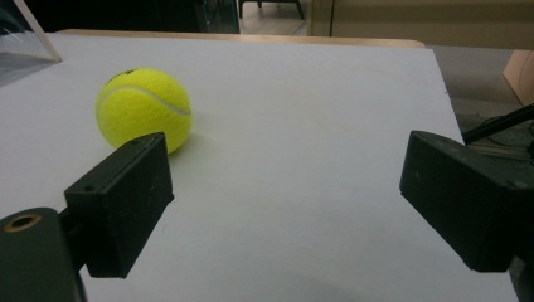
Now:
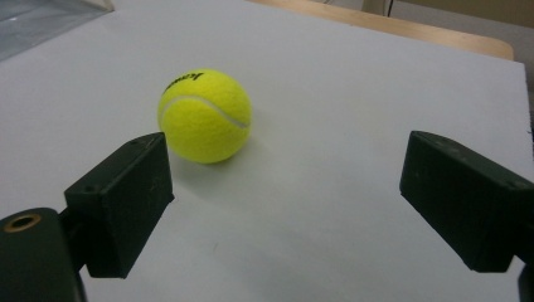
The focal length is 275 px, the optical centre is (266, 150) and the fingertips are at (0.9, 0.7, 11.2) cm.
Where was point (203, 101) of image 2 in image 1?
[137, 89]
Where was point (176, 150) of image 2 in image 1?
[117, 141]
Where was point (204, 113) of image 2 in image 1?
[139, 99]
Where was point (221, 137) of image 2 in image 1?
[159, 122]
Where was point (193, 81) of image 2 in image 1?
[126, 75]
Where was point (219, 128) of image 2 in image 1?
[155, 112]
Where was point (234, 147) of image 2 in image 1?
[177, 135]
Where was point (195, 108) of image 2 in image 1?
[130, 96]
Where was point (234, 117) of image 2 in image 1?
[171, 103]
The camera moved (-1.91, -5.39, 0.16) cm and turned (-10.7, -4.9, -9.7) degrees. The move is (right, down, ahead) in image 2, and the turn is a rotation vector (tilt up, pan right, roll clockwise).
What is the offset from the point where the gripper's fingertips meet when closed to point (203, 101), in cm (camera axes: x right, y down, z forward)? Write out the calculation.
Match in image 1: (137, 89)
Lens distortion: small
With the camera's turn undone = (137, 89) rotated by (10.7, 4.9, 9.7) degrees = (174, 15)
Disparity in y = 15 - 101 = -86 px
Pixels from centre = 15 - 150 = -135 px
Depth = (focal length * move down - pixels from centre * move ahead) / disparity = (275 * (-5.39) - (-135) * 0.16) / (-86) = (-1482.25 - (-21.6)) / (-86) = -1460.65 / (-86) = 17.0 cm
Right of the camera = (x - centre x) * depth / focal length = (203 - 266) * 17.0 / 275 = -3.9 cm
Down from the camera = (y - centre y) * depth / focal length = (101 - 150) * 17.0 / 275 = -3.0 cm
From the fingertips = (right, down, depth) - fingertips = (-3.9, -3.0, 17.0) - (0.9, 0.7, 11.2) = (-4.8, -3.7, 5.8) cm
Between the fingers? no
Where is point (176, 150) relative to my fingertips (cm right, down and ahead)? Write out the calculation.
Match in image 1: (117, 141)
Lens distortion: small
With the camera's turn undone = (117, 141) rotated by (10.7, 4.9, 9.7) degrees = (150, 67)
Disparity in y = 67 - 150 = -83 px
Pixels from centre = 67 - 150 = -83 px
Depth = (focal length * move down - pixels from centre * move ahead) / disparity = (275 * (-5.39) - (-83) * 0.16) / (-83) = (-1482.25 - (-13.28)) / (-83) = -1468.97 / (-83) = 17.7 cm
Right of the camera = (x - centre x) * depth / focal length = (176 - 266) * 17.7 / 275 = -5.8 cm
Down from the camera = (y - centre y) * depth / focal length = (150 - 150) * 17.7 / 275 = 0.0 cm
From the fingertips = (right, down, depth) - fingertips = (-5.8, 0.0, 17.7) - (0.9, 0.7, 11.2) = (-6.7, -0.7, 6.5) cm
Between the fingers? no
